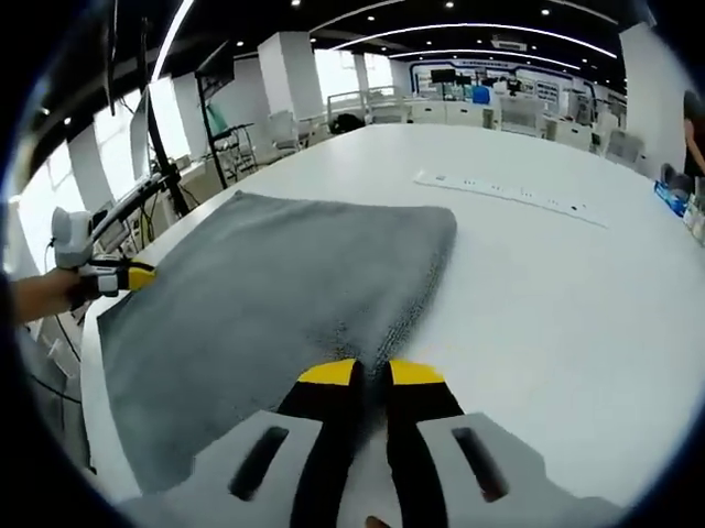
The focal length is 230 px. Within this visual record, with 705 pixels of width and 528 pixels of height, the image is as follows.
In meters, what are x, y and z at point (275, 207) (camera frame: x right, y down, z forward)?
(-0.122, -0.068, 0.301)

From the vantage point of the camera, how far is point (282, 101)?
3.378m

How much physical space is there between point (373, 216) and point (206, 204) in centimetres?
44.3

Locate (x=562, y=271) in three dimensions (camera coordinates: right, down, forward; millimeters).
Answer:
(165, 12, 144)

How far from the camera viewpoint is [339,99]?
96.48 inches

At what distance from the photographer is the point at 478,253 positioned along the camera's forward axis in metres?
0.180

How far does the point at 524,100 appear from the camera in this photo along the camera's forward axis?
1.575 meters

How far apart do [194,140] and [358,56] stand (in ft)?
14.307

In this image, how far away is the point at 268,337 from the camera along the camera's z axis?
142 millimetres

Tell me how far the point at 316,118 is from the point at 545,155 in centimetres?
356.1

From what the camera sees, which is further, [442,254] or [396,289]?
[442,254]

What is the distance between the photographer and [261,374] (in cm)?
12.1

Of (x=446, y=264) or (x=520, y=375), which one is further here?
(x=446, y=264)

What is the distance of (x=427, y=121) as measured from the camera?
2229 mm

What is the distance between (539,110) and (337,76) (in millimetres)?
4503

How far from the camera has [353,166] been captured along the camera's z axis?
41.2 cm

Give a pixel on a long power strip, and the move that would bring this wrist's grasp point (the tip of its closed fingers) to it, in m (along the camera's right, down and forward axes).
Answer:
[505,193], offset (0.171, -0.139, 0.130)

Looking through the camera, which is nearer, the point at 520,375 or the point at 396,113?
the point at 520,375

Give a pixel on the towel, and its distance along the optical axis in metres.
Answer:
(275, 275), 0.188 metres

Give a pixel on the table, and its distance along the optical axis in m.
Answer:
(551, 286), 0.137 m
